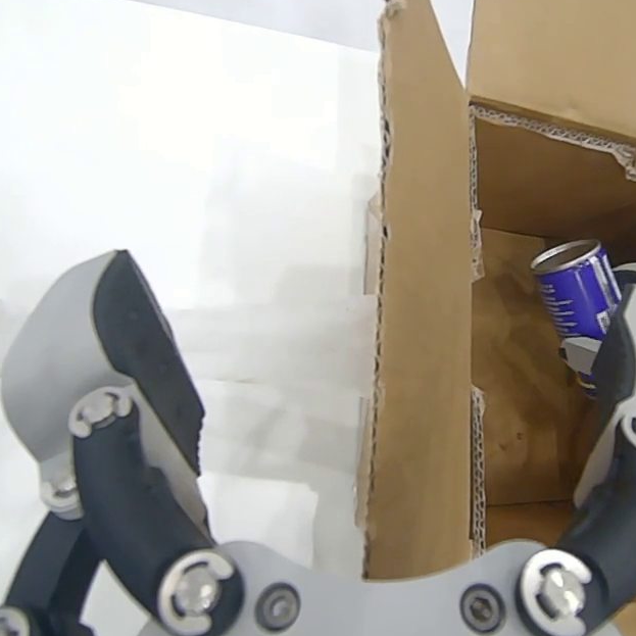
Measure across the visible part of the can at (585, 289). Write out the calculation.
True size ~ 4.1 cm
Endpoints: (546, 305), (614, 279)
Size in pixels = sqrt((614 - 546)**2 + (305 - 279)**2) = 73 px
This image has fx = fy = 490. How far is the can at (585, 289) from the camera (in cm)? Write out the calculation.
Depth = focal length * true size / size in pixels = 490 * 4.1 / 73 = 27.5 cm
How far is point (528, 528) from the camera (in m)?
0.335
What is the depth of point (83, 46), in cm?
34.5
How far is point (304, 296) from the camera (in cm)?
36.1
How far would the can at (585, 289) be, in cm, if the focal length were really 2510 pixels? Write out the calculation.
Depth = focal length * true size / size in pixels = 2510 * 4.1 / 73 = 141.0 cm
